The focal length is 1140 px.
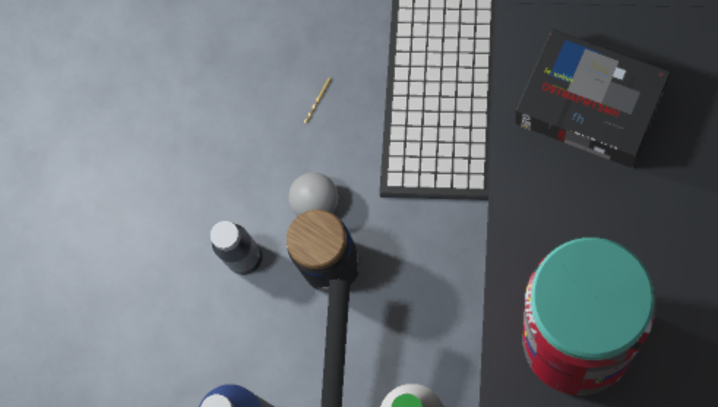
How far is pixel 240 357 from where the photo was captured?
1.301 meters

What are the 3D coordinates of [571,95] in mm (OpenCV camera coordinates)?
(159, -81, 851)

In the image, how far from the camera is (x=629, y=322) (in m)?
0.673

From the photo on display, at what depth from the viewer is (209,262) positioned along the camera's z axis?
1.340 metres

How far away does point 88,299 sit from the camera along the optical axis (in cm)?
134.5

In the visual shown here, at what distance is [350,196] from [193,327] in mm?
234

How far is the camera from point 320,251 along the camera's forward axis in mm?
1204

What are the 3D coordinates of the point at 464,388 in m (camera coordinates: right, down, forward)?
(0.117, 0.206, 1.258)

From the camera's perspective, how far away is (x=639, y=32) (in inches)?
35.04

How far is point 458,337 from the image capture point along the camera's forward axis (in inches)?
50.24

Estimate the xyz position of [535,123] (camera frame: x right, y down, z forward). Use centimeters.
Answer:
(13.4, -6.0, 86.0)

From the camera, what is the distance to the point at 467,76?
1350mm

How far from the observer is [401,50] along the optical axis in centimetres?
137.2
